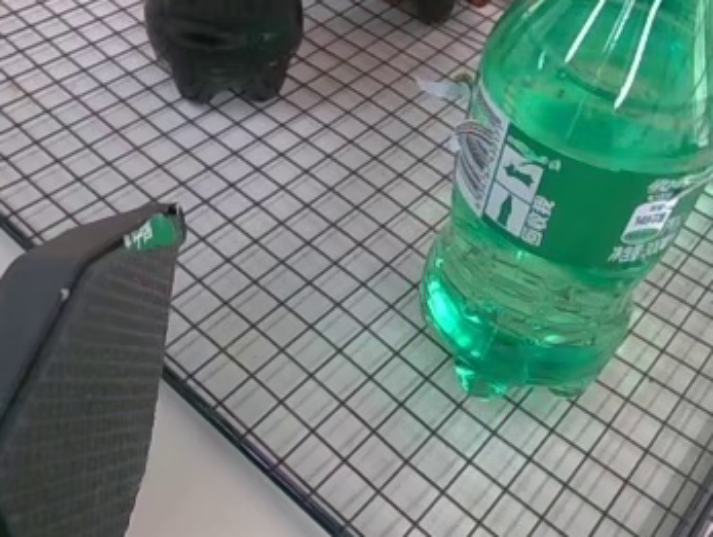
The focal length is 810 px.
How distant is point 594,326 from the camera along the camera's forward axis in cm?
22.5

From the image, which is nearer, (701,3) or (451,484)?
(701,3)

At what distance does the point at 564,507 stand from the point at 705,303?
0.103 meters

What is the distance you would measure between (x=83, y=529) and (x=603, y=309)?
0.170 meters

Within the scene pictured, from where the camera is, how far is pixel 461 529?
23.5 cm

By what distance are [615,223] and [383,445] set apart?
103 millimetres

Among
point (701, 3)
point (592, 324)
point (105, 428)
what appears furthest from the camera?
point (592, 324)

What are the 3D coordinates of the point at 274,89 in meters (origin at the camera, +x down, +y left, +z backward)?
(-0.074, 0.034, -0.330)

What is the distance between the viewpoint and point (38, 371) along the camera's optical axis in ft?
0.223

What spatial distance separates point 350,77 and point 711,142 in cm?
20.4

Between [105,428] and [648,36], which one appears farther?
[648,36]

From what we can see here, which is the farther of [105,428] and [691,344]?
[691,344]

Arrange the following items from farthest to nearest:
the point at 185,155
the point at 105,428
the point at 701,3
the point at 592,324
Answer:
the point at 185,155 > the point at 592,324 > the point at 701,3 > the point at 105,428

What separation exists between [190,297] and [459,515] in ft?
0.359

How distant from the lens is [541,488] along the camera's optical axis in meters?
0.245

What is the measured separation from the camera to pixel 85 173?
30.1 centimetres

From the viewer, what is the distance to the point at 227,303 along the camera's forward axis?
10.76 inches

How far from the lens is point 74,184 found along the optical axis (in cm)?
29.8

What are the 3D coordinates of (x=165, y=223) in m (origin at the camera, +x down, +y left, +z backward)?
(-0.006, 0.023, -0.101)

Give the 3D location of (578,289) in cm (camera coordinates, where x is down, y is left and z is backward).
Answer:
(0.5, -5.7, -20.7)

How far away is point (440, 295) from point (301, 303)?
5.6 centimetres

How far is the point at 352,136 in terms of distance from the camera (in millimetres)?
332

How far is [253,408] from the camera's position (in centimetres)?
25.1
